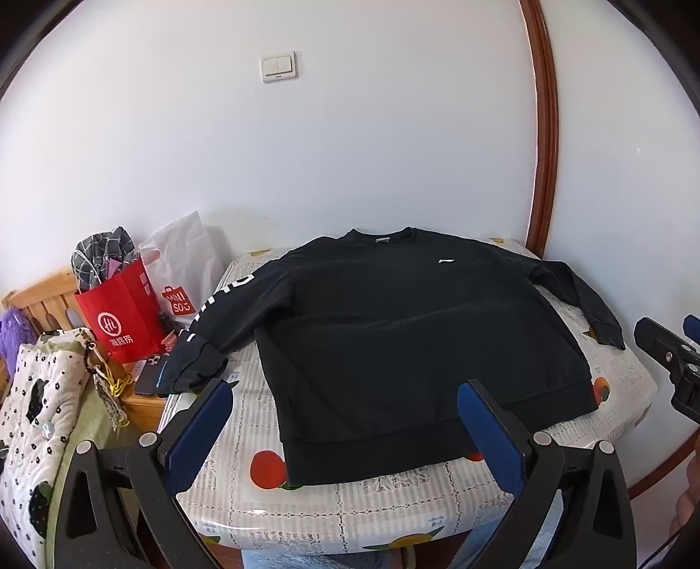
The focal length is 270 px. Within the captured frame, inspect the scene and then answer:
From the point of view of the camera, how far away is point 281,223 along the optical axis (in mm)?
690

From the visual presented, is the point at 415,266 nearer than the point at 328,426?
No

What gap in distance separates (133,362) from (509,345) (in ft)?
2.99

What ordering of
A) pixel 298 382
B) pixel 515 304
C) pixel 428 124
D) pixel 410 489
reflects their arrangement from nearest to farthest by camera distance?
pixel 410 489 < pixel 298 382 < pixel 515 304 < pixel 428 124

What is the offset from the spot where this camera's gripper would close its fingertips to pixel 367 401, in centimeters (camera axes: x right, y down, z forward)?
(2.9, 8.4, 17.7)

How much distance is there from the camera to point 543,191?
0.62 metres

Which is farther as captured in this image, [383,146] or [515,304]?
[383,146]

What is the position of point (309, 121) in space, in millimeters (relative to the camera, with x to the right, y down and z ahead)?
(-83, -445, 549)

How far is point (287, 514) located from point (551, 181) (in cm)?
100.2

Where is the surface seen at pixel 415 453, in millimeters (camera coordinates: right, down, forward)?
(79, 165, 252)

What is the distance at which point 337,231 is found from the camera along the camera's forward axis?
0.72m

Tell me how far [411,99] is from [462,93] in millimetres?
156

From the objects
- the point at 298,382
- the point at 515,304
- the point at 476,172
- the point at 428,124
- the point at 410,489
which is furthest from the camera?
the point at 476,172

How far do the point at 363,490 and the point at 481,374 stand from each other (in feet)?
0.71

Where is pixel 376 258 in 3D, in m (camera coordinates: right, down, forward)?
(0.078, -0.104, 0.620)

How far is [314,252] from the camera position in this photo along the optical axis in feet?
2.11

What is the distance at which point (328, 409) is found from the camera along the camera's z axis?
294 millimetres

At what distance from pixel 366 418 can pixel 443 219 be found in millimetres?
630

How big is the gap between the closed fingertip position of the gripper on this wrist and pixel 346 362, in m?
0.24

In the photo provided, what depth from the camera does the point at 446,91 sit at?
508 millimetres

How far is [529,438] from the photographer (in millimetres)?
61

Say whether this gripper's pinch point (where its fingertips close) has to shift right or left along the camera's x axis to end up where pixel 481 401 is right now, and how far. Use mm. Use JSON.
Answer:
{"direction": "right", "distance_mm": 52}

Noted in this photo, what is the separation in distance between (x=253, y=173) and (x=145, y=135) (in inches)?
14.57

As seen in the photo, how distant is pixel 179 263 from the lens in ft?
1.91

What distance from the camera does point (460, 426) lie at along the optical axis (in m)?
0.27

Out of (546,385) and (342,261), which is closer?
(546,385)

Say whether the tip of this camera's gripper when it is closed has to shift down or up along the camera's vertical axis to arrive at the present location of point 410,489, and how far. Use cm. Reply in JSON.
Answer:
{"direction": "down", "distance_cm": 15.7}
